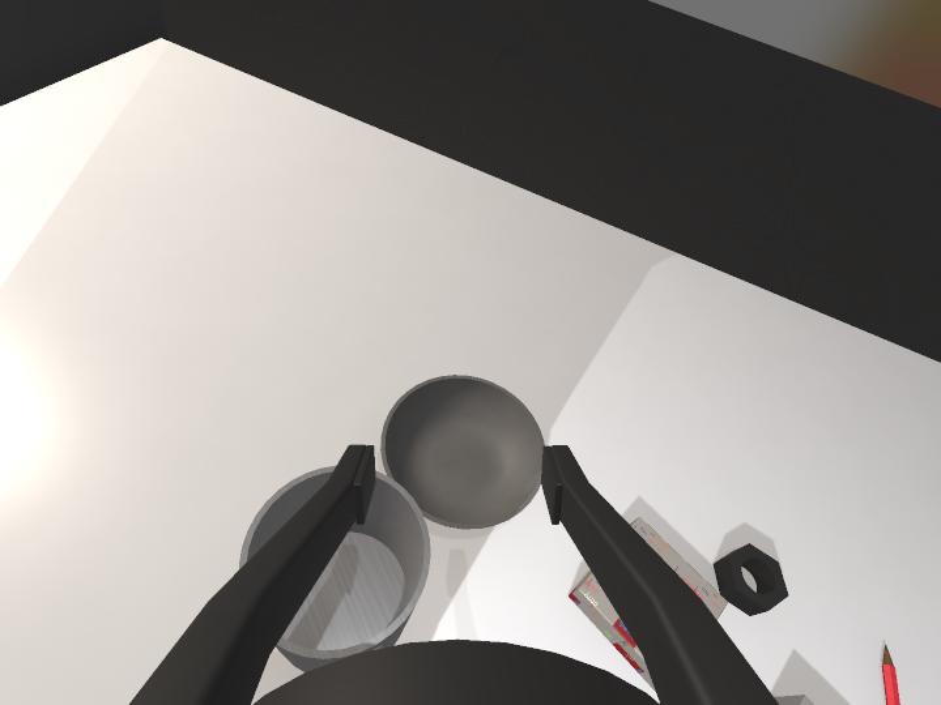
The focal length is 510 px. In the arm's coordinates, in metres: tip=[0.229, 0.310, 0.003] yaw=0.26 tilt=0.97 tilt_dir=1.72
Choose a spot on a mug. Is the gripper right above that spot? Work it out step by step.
Mug: pixel (353, 575)
Spot straight below the gripper: (429, 537)
Gap right in the picture ≈ -0.036 m
Gap up in the picture ≈ 0.004 m
Picture right, in the arm's axes = (cos(yaw), sin(yaw)) = (cos(0.26), sin(0.26)) = (0.966, 0.257)
Picture up, in the arm's axes = (-sin(yaw), cos(yaw)) = (-0.257, 0.966)
Move = gap right × picture right + gap up × picture up = -0.036 × (0.966, 0.257) + 0.004 × (-0.257, 0.966) = (-0.036, -0.005) m
Goal = tip + move = (0.229, 0.310) + (-0.036, -0.005) = (0.193, 0.305) m
Distance to move = √((-0.036)² + (-0.005)²) = 0.036 m
Lined up (within 0.02 m)? 0.036 ≥ 0.02, so no
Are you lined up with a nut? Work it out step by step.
Nut: pixel (761, 576)
Spot straight below the gripper: (429, 537)
Gap right in the picture ≈ 0.251 m
Gap up in the picture ≈ 0.012 m, ignoring height (the point only appears below the landing spot because of the viewpoint)
Picture right, in the arm's axes = (cos(yaw), sin(yaw)) = (cos(0.26), sin(0.26)) = (0.966, 0.257)
Picture up, in the arm's axes = (-sin(yaw), cos(yaw)) = (-0.257, 0.966)
Move = gap right × picture right + gap up × picture up = 0.251 × (0.966, 0.257) + 0.012 × (-0.257, 0.966) = (0.239, 0.076) m
Goal = tip + move = (0.229, 0.310) + (0.239, 0.076) = (0.468, 0.386) m
Distance to move = √(0.239² + 0.076²) = 0.251 m
Lined up (within 0.02 m)? 0.251 ≥ 0.02, so no
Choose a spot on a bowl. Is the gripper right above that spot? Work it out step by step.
Bowl: pixel (463, 451)
Spot straight below the gripper: (429, 537)
Gap right in the picture ≈ 0.034 m
Gap up in the picture ≈ 0.094 m
Picture right, in the arm's axes = (cos(yaw), sin(yaw)) = (cos(0.26), sin(0.26)) = (0.966, 0.257)
Picture up, in the arm's axes = (-sin(yaw), cos(yaw)) = (-0.257, 0.966)
Move = gap right × picture right + gap up × picture up = 0.034 × (0.966, 0.257) + 0.094 × (-0.257, 0.966) = (0.009, 0.100) m
Goal = tip + move = (0.229, 0.310) + (0.009, 0.100) = (0.238, 0.410) m
Distance to move = √(0.009² + 0.100²) = 0.100 m
Lined up (within 0.02 m)? 0.100 ≥ 0.02, so no
